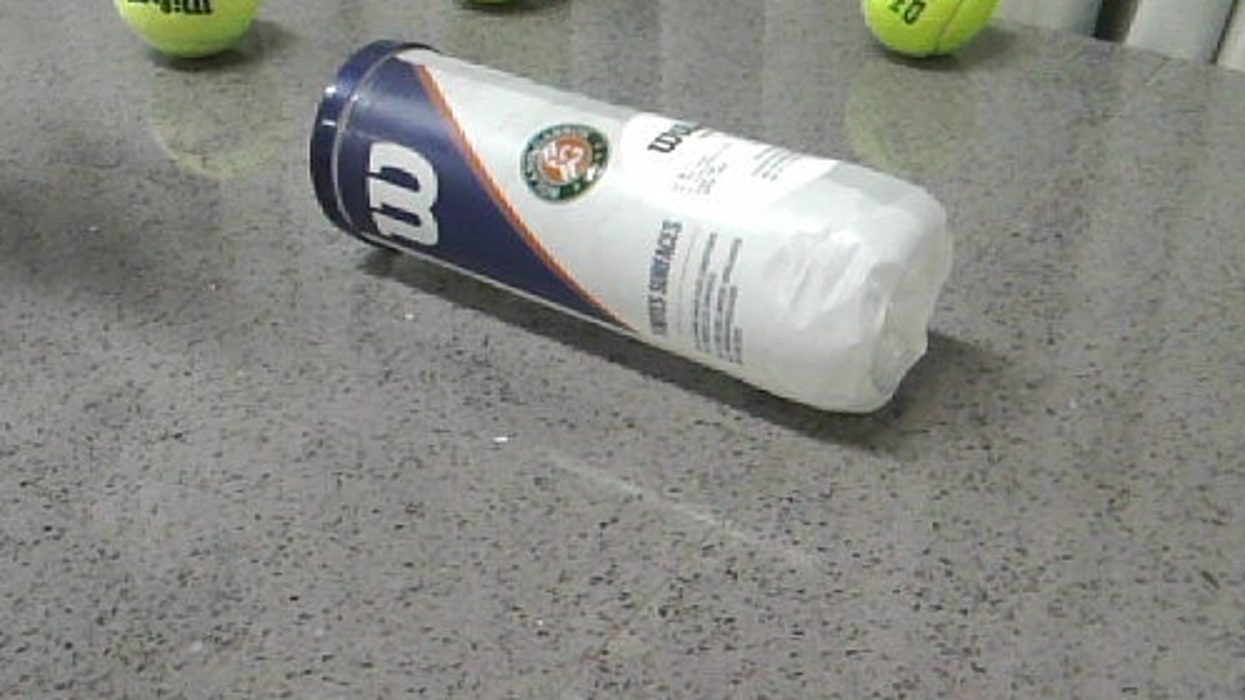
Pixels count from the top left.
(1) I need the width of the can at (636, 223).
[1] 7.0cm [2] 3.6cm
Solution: [1]
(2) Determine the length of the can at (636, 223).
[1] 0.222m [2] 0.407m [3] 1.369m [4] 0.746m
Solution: [1]
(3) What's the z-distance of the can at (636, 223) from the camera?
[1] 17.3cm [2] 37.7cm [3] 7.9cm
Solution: [2]
